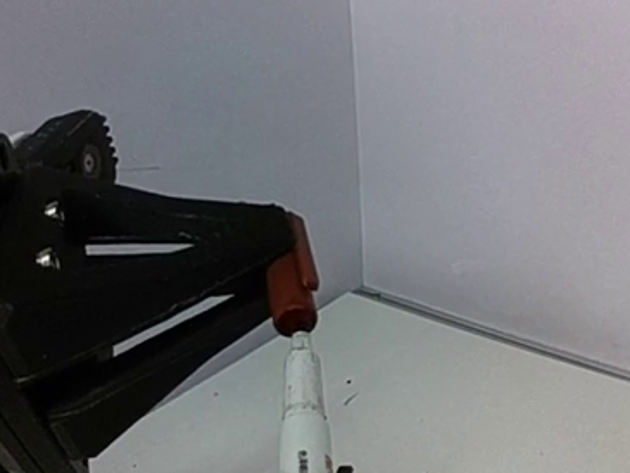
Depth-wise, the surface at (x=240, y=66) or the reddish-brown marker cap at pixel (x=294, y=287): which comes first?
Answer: That would be the reddish-brown marker cap at pixel (x=294, y=287).
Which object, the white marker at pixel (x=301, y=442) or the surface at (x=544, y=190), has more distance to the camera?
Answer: The surface at (x=544, y=190), it's more distant.
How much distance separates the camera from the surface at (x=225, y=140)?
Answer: That's 648 millimeters.
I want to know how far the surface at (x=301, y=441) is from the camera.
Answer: Roughly 105 millimeters.
